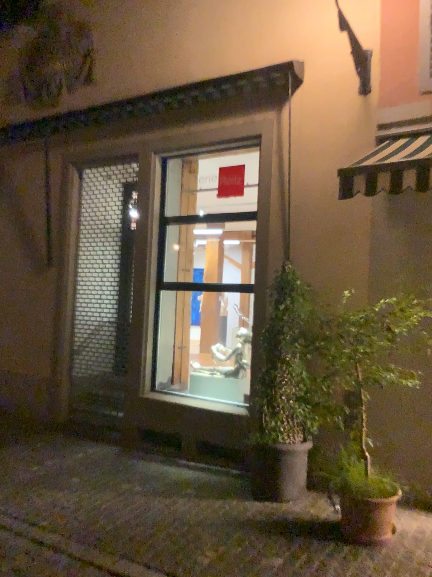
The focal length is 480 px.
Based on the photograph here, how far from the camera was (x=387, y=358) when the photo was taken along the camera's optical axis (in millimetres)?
3754

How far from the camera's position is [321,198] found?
4.98 metres

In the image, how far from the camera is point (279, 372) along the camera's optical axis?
14.9ft

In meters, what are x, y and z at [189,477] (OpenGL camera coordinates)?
(-0.26, -1.95, -4.84)

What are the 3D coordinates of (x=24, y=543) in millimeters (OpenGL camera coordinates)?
(-1414, -1935, -3596)

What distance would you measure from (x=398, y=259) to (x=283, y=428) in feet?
6.20

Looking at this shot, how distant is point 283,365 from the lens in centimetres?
445

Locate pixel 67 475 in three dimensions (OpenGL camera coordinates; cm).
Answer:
(-152, -199, -498)

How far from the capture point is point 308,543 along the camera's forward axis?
11.8 ft

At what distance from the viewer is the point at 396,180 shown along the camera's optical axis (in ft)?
10.6

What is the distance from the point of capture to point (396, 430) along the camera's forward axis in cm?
444

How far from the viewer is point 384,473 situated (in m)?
4.44

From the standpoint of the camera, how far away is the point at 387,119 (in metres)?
4.69

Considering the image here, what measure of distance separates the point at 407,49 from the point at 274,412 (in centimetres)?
353

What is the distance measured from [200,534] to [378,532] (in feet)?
4.32

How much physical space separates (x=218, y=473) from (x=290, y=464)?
951 millimetres

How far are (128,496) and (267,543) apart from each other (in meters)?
1.47

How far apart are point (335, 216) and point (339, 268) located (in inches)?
20.5
